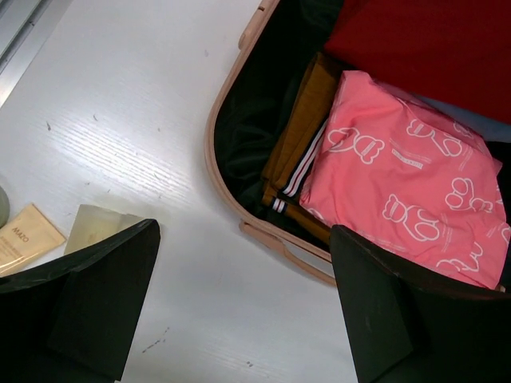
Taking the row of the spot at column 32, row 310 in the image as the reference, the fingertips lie above it.
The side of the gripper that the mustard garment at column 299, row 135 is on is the right.
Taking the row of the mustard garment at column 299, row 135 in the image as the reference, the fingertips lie below it.
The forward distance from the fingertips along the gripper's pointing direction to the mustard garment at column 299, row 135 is 20.5 centimetres.
